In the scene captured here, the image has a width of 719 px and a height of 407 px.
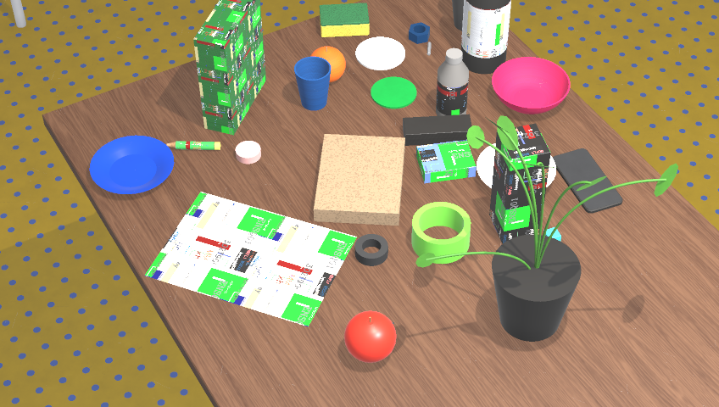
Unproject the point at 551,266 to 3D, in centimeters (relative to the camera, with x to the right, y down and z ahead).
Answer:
(29.7, 9.8, 207.5)

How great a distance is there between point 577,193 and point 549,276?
32.6cm

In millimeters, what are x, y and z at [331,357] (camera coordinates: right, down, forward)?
(-45, 242, 2113)

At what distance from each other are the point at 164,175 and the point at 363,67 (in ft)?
1.544

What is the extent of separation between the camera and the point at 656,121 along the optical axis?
3549 millimetres

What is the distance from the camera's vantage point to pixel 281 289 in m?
2.210

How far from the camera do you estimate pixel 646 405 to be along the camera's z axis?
6.704 feet

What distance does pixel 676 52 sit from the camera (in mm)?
3747

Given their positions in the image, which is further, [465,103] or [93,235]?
[93,235]

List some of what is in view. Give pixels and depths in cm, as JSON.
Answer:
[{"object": "cup", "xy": [313, 81], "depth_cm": 244.9}, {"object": "coaster", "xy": [380, 53], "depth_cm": 262.0}]

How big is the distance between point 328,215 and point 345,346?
0.890 feet

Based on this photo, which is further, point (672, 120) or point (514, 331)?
point (672, 120)

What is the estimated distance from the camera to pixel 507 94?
2530 mm

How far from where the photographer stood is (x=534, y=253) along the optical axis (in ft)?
6.869

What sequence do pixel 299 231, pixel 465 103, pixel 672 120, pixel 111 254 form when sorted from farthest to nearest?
pixel 672 120 → pixel 111 254 → pixel 465 103 → pixel 299 231

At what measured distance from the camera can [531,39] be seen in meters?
3.791

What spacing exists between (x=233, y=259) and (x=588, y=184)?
0.651 meters

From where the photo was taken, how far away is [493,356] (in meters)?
2.111
